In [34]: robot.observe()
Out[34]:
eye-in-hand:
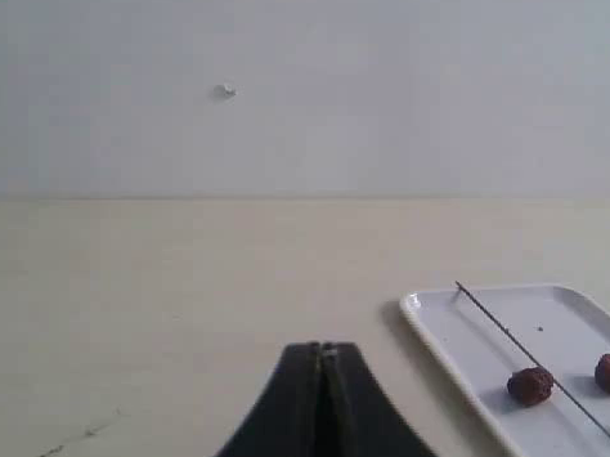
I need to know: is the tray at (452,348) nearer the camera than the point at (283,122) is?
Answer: yes
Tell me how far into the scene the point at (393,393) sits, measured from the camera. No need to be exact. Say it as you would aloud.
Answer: four hundred fifty millimetres
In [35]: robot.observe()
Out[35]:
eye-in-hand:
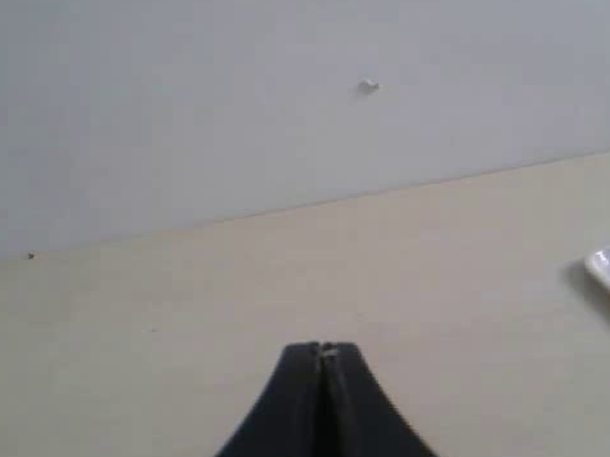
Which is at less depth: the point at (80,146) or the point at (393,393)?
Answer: the point at (393,393)
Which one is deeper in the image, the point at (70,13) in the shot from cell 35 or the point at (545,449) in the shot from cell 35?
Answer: the point at (70,13) in the shot from cell 35
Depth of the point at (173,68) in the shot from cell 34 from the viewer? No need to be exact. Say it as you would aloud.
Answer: six hundred thirty-three millimetres
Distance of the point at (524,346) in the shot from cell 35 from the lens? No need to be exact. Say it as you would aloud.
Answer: four hundred forty-six millimetres
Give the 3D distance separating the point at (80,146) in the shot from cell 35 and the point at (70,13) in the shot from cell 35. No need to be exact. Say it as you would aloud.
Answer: one hundred thirty-one millimetres
